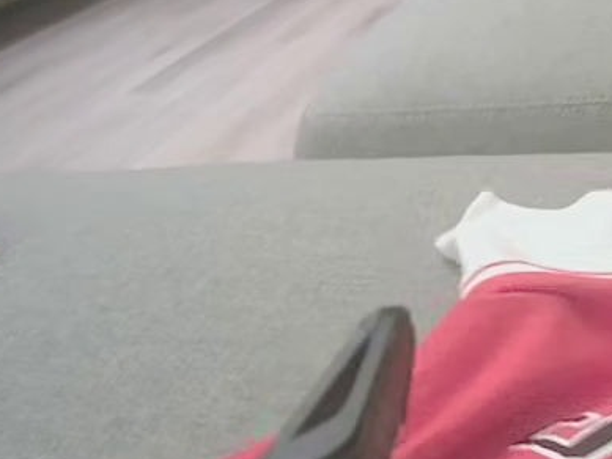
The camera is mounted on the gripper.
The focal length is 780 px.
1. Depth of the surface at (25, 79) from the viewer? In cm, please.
Roughly 240 cm.
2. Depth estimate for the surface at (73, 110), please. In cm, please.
I'd say 205 cm.
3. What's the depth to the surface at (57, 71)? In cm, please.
That's 239 cm.
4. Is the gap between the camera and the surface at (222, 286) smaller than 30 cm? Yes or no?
No.
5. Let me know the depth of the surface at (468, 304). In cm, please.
Its depth is about 24 cm.
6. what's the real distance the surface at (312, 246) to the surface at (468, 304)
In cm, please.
Best guess: 15 cm.
